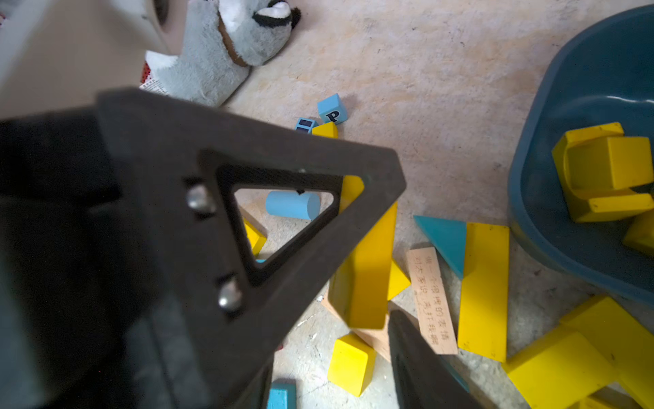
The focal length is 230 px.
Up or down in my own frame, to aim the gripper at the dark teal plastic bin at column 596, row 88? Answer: Shift up.
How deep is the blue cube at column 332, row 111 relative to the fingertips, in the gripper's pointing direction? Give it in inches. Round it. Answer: Approx. 9 in.
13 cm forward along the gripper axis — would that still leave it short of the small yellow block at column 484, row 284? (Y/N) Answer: N
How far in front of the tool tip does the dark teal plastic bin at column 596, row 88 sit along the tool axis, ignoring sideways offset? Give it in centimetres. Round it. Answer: Roughly 14 cm ahead of the tips.
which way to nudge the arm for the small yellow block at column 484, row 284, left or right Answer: Right!
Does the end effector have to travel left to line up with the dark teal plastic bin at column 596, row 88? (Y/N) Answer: N
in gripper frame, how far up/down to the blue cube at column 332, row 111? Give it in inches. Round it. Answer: Move 2 in up.
